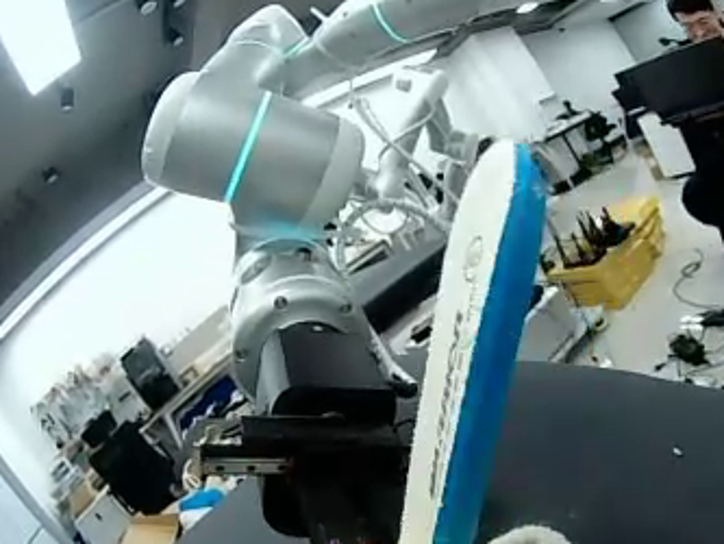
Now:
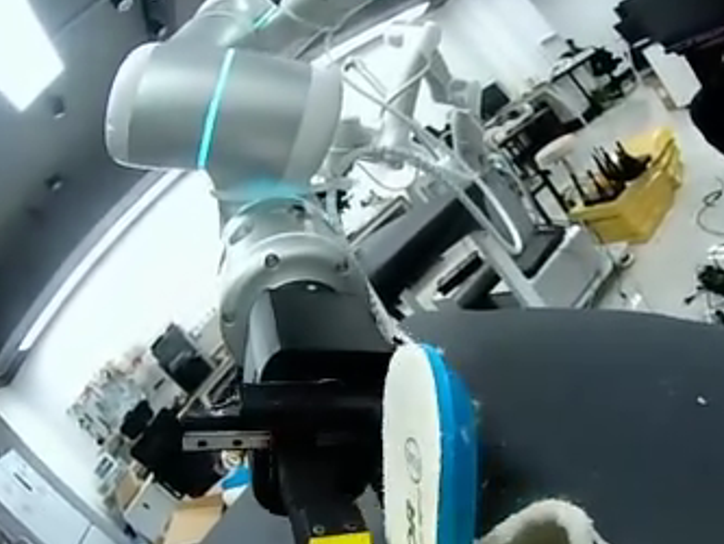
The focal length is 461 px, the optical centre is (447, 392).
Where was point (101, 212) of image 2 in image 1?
[91, 213]
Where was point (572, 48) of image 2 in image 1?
[569, 111]
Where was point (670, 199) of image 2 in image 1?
[649, 267]
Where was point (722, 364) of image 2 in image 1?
[697, 417]
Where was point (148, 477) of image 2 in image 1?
[104, 488]
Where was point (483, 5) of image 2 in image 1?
[488, 58]
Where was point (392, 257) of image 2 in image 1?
[370, 301]
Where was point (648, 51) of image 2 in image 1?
[643, 119]
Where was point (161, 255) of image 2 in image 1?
[143, 267]
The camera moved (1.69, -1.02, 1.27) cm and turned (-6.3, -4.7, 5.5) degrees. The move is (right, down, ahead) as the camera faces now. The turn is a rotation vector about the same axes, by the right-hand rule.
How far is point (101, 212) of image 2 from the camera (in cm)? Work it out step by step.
Match in image 1: (91, 213)
Lens distortion: too large to triangulate
Depth ≈ 317.5 cm
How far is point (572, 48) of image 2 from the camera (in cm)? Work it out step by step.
Match in image 1: (569, 111)
Lens distortion: too large to triangulate
Depth ≈ 499.8 cm
